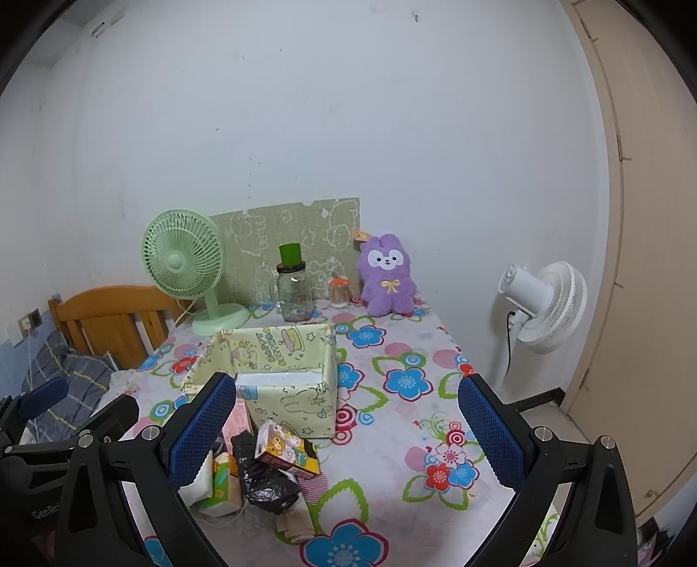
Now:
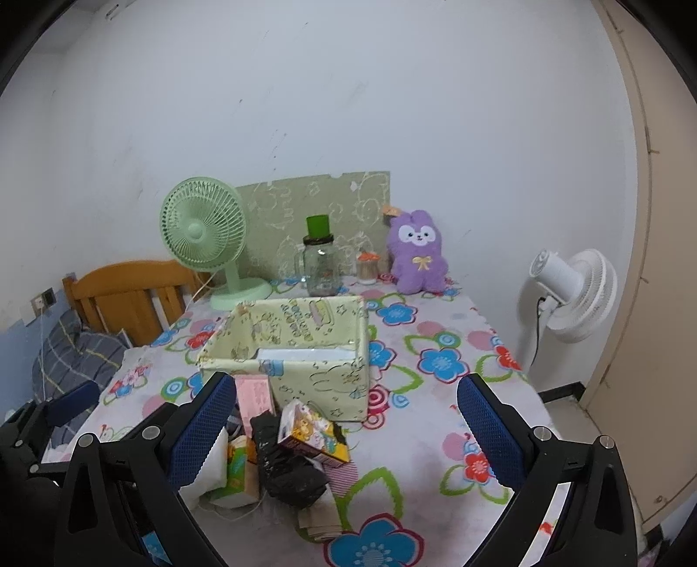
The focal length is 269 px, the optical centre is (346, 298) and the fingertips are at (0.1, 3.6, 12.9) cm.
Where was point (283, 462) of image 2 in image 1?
[260, 474]
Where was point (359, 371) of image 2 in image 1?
[323, 394]
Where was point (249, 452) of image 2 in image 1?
[231, 466]
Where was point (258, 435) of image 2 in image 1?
[238, 452]
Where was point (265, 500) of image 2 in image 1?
[247, 507]
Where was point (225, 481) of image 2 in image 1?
[211, 492]
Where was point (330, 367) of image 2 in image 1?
[298, 391]
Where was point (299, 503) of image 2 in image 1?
[276, 509]
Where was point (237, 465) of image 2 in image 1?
[221, 478]
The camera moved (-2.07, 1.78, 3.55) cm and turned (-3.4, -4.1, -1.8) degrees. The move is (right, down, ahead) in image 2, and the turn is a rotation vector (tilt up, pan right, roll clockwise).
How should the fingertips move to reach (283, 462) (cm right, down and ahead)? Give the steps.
Same point in image 1: (260, 474)
Lens distortion: too large to triangulate
Depth ≈ 20.8 cm
Right of the camera ≈ -5.8 cm
Down from the camera ≈ 15.0 cm
From the fingertips = (right, down, depth) − fingertips = (-5.8, 15.0, 20.8) − (0.1, 3.6, 12.9) = (-5.9, 11.4, 7.9) cm
Would the fingertips close on that exact spot? no
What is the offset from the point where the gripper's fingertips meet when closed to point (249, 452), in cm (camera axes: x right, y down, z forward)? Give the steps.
Same point in image 1: (231, 466)
Lens distortion: too large to triangulate
Depth ≈ 22.7 cm
Right of the camera ≈ -9.8 cm
Down from the camera ≈ 15.5 cm
From the fingertips = (right, down, depth) − fingertips = (-9.8, 15.5, 22.7) − (0.1, 3.6, 12.9) = (-9.9, 11.9, 9.8) cm
Would the fingertips close on that exact spot? no
